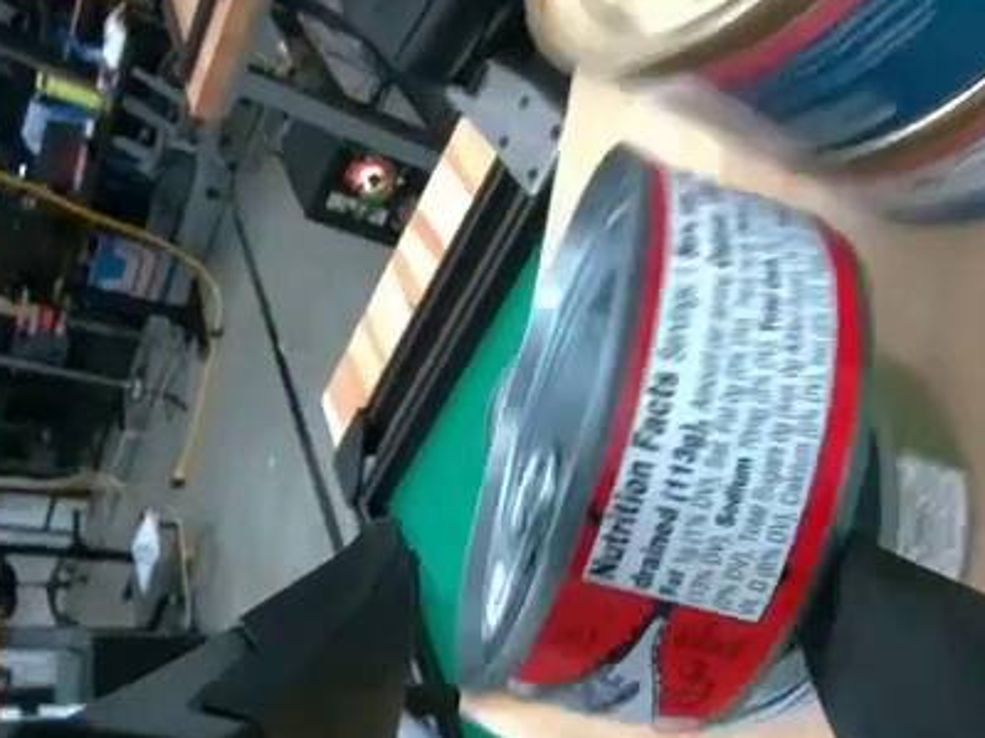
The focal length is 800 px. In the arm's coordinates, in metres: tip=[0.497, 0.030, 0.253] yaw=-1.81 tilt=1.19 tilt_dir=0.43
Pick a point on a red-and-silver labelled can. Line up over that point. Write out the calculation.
Red-and-silver labelled can: at (692, 467)
Spot straight below the gripper: (601, 564)
Offset right in the image ≈ 0.025 m
Offset up in the image ≈ 0.004 m
Image right, in the arm's axes = (cos(yaw), sin(yaw)) = (cos(-1.81), sin(-1.81)) = (-0.237, -0.972)
Image up, in the arm's axes = (-sin(yaw), cos(yaw)) = (0.972, -0.237)
Move = offset right × image right + offset up × image up = 0.025 × (-0.237, -0.972) + 0.004 × (0.972, -0.237) = (-0.002, -0.025) m
Goal = tip + move = (0.497, 0.030) + (-0.002, -0.025) = (0.495, 0.005) m
Distance to move = √((-0.002)² + (-0.025)²) = 0.025 m
Lined up before moving (within 0.02 m)? 0.025 ≥ 0.02, so no
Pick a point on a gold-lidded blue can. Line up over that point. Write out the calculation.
Gold-lidded blue can: at (892, 72)
Spot straight below the gripper: (601, 564)
Offset right in the image ≈ 0.046 m
Offset up in the image ≈ 0.064 m
Image right, in the arm's axes = (cos(yaw), sin(yaw)) = (cos(-1.81), sin(-1.81)) = (-0.237, -0.972)
Image up, in the arm's axes = (-sin(yaw), cos(yaw)) = (0.972, -0.237)
Move = offset right × image right + offset up × image up = 0.046 × (-0.237, -0.972) + 0.064 × (0.972, -0.237) = (0.051, -0.060) m
Goal = tip + move = (0.497, 0.030) + (0.051, -0.060) = (0.548, -0.030) m
Distance to move = √(0.051² + (-0.060)²) = 0.079 m
Lined up before moving (within 0.02 m)? 0.079 ≥ 0.02, so no
